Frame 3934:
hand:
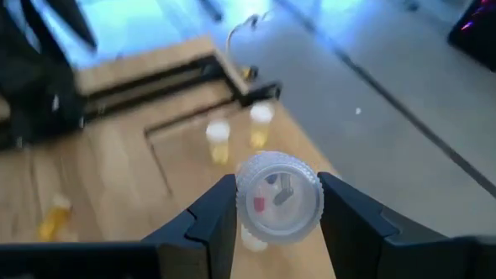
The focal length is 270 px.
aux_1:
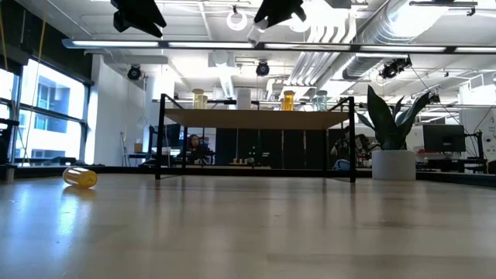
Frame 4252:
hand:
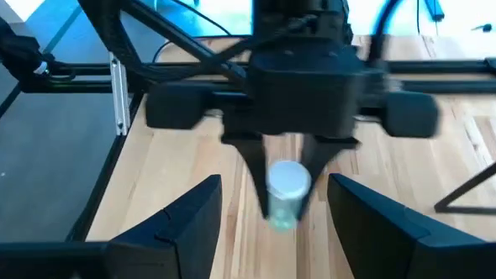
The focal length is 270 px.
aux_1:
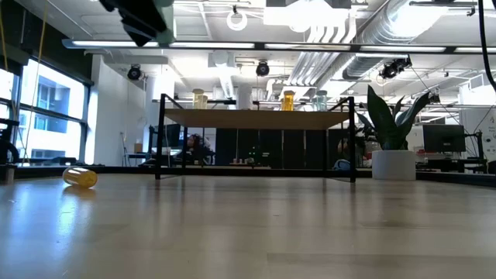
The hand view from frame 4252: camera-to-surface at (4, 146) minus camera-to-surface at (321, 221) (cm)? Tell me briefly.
117.2cm more distance.

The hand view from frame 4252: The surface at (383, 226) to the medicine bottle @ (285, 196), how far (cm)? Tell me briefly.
It comes to 10.0cm.

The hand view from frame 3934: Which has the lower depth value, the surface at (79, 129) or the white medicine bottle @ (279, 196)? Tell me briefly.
I'd say the white medicine bottle @ (279, 196).

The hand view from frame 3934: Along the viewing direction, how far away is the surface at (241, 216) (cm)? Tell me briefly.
Depth: 9.9cm.

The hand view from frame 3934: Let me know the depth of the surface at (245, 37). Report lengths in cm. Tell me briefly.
About 220.1cm.

